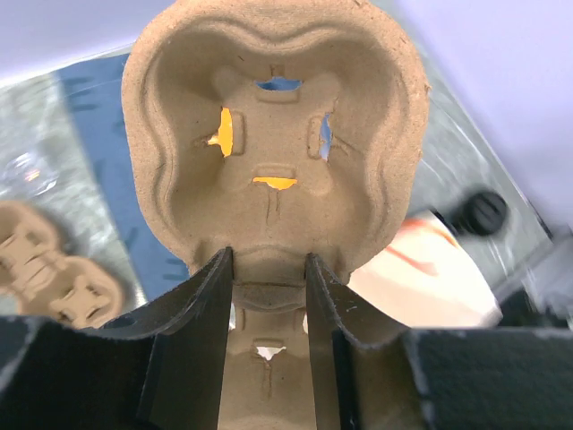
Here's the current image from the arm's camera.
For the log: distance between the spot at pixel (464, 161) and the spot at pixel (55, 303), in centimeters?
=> Estimated: 75.3 centimeters.
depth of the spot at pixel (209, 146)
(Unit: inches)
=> 6.1 inches.
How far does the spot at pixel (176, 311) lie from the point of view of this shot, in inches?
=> Approximately 3.3 inches.
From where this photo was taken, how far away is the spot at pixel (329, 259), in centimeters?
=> Looks like 15.0 centimeters.
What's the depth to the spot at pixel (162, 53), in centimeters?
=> Roughly 11.5 centimeters from the viewpoint.
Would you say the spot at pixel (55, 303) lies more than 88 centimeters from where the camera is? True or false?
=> False
